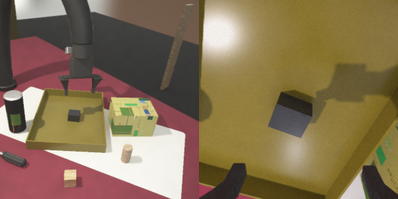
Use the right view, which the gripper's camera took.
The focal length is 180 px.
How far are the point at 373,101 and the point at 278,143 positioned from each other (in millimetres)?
137

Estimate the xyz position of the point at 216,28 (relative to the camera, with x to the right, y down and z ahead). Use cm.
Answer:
(-8.3, -7.2, 18.5)

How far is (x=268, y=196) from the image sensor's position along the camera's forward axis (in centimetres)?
27.8

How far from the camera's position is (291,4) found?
170 millimetres

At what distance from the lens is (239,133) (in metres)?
0.252

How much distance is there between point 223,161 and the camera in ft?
0.926

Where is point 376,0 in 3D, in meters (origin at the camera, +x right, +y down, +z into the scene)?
(0.071, -0.089, 0.163)

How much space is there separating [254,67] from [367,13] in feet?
0.413

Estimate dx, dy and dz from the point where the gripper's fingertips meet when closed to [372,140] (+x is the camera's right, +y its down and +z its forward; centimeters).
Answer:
(8.5, -0.3, 8.2)

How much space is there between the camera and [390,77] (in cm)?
19.7

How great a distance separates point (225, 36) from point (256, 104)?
0.277ft

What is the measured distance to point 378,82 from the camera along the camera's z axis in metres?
0.201

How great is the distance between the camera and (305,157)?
0.871 ft

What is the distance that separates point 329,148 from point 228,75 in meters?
0.162

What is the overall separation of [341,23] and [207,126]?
0.212 meters

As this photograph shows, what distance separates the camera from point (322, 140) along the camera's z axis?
247mm

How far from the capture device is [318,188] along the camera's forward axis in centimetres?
29.8

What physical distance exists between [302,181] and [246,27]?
0.237 metres

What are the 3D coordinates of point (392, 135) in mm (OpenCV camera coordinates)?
(114, 44, 219)
